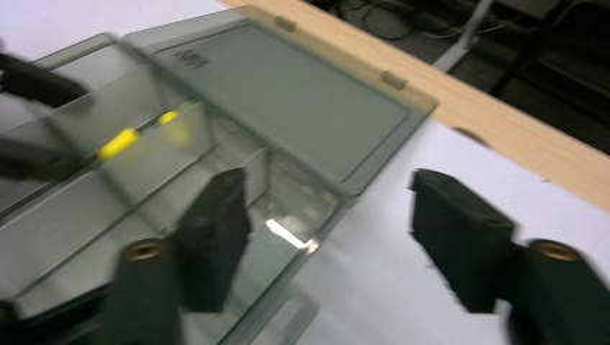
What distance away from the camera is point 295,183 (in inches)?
6.98

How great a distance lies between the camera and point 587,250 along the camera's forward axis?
189 mm

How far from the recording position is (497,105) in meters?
0.30

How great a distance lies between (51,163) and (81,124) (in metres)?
0.04

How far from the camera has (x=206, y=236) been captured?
0.07 meters

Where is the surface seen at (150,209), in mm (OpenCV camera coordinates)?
(-90, 22, 181)

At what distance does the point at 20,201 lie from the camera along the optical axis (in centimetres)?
17.6

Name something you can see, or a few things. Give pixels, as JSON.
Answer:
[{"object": "side wall", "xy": [317, 216]}]

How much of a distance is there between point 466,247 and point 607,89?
92.0cm

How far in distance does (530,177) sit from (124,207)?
0.26 metres

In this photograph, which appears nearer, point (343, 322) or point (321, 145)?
point (343, 322)

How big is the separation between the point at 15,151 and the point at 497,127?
1.110ft

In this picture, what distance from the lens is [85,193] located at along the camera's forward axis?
0.15 meters

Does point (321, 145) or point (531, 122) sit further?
point (531, 122)

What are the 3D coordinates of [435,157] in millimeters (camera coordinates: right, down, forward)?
(94, -11, 224)

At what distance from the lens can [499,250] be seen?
6.8 centimetres

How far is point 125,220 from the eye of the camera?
0.17m

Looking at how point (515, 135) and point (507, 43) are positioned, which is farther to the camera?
point (507, 43)
